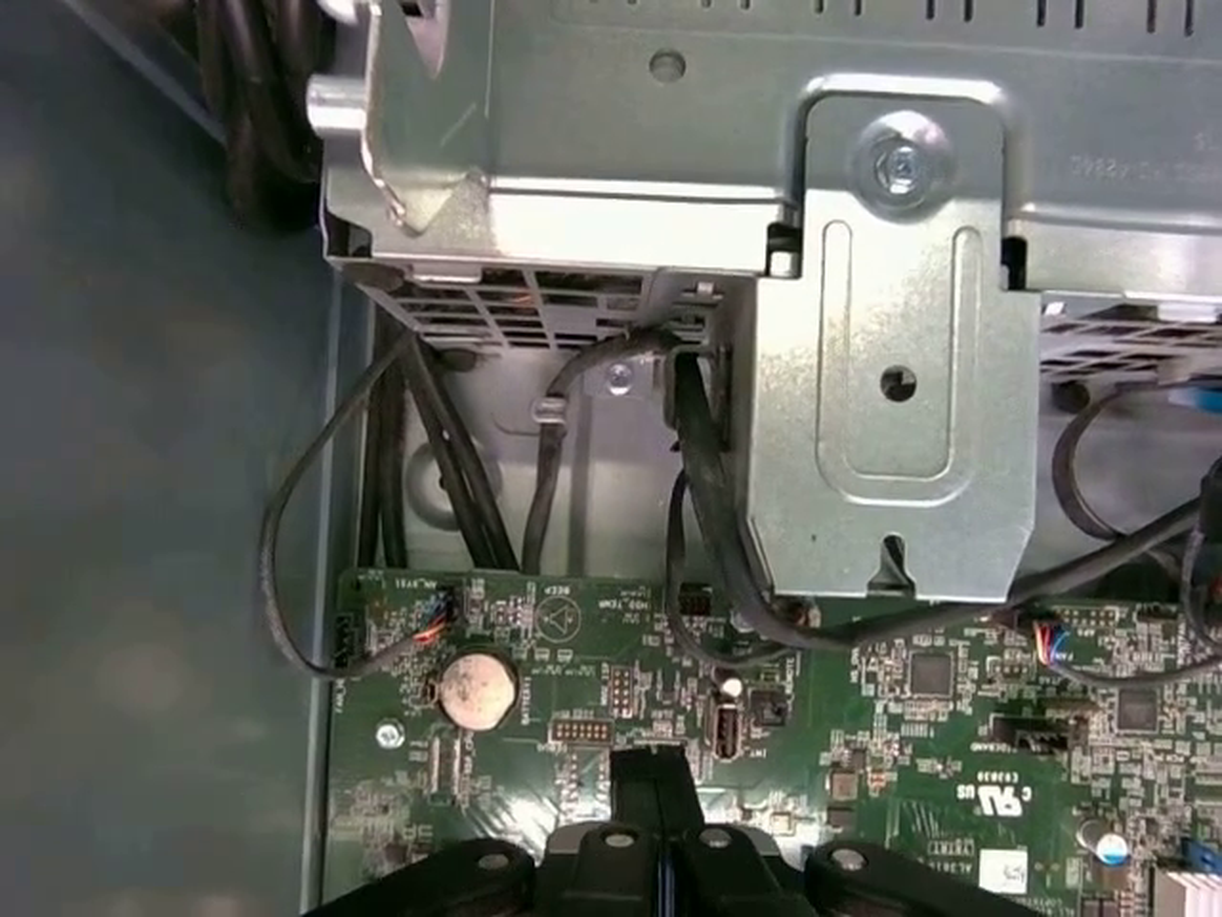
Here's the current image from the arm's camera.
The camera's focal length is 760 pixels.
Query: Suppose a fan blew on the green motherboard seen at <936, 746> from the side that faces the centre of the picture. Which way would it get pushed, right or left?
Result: Right.
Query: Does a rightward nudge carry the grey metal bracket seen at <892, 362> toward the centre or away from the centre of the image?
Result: Away from the centre.
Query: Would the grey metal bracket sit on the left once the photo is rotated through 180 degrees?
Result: Yes.
